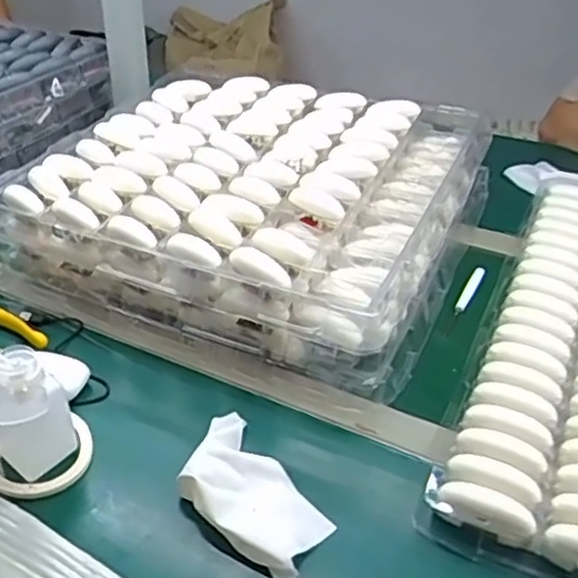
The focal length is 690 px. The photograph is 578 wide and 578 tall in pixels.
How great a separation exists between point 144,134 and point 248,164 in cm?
15.1

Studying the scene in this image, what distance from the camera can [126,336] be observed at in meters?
0.698

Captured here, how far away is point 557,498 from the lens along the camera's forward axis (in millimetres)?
539

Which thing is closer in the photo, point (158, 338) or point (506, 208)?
point (158, 338)

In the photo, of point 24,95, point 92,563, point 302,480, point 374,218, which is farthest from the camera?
point 24,95

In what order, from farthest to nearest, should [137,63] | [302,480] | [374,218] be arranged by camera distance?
[137,63] → [374,218] → [302,480]

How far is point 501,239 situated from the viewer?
2.839 feet

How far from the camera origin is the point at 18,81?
33.43 inches

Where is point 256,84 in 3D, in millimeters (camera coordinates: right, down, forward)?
(-46, -278, 938)

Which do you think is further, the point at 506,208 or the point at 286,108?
the point at 506,208

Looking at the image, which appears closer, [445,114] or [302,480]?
[302,480]

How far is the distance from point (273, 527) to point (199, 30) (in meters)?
1.725

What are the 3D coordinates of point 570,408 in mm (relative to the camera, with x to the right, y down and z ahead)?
(235, 101, 623)

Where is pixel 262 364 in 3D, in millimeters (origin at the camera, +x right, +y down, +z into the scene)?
(-27, 72, 662)

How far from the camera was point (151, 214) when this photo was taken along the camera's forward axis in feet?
2.262

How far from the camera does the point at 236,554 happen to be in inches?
20.25

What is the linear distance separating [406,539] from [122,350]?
0.324m

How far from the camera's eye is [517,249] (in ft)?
2.776

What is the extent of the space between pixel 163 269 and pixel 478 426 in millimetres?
307

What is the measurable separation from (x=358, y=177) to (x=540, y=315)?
23.0cm

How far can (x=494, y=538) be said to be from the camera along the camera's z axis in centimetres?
53.1

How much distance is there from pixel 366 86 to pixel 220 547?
1775mm

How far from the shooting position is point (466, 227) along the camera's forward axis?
875 mm
